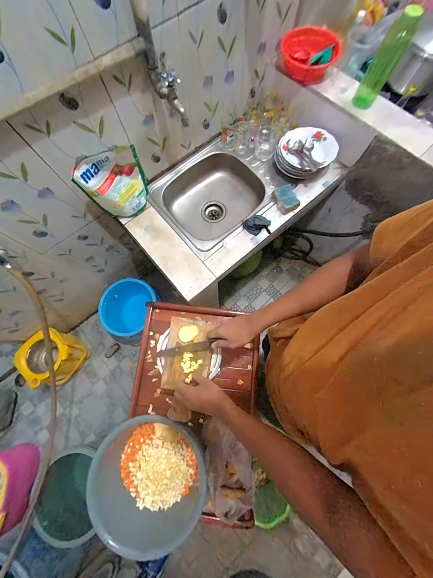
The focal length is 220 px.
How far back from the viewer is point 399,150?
73.9 centimetres

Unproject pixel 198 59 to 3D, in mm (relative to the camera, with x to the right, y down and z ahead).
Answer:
(-55, -696, 661)

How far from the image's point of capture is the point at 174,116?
74.7 centimetres

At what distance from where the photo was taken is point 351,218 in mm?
1022

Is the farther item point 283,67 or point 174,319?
point 283,67

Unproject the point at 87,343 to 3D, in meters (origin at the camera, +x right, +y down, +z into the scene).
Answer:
(-0.848, 0.358, 1.428)

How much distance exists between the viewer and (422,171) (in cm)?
76.1

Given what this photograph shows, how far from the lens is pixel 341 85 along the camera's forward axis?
0.828 metres

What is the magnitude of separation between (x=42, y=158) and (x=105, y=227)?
339 millimetres

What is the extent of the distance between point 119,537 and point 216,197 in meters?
1.156

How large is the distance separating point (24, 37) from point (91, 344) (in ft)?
4.574

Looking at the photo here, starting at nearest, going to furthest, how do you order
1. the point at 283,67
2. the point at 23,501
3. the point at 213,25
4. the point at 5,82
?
1. the point at 5,82
2. the point at 213,25
3. the point at 283,67
4. the point at 23,501

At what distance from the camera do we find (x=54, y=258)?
2.860ft

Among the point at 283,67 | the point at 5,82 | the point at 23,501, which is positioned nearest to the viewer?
the point at 5,82

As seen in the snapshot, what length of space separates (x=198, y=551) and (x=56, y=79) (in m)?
1.862

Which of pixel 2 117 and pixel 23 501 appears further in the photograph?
pixel 23 501

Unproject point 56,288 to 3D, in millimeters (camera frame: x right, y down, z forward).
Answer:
(-747, -4, 1021)

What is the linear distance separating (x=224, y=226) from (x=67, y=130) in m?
0.635

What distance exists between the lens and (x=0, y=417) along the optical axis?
4.026 ft

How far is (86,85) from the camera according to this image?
521 mm

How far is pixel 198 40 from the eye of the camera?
2.027 ft

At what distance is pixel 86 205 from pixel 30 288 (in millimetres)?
337

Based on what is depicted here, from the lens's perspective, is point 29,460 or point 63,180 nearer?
point 63,180
